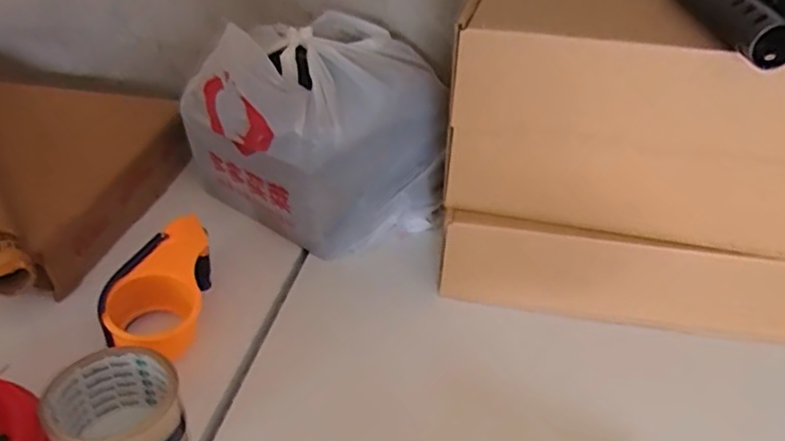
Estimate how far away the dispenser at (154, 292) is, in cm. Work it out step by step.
Edge pixels: (173, 220), (173, 362)
Physical span ≈ 12.5 cm
Apparent span = 362 - 220 = 142 px
Focal length ≈ 640 px
Distance from the camera = focal length * physical span / apparent span = 640 * 12.5 / 142 = 56.3 cm
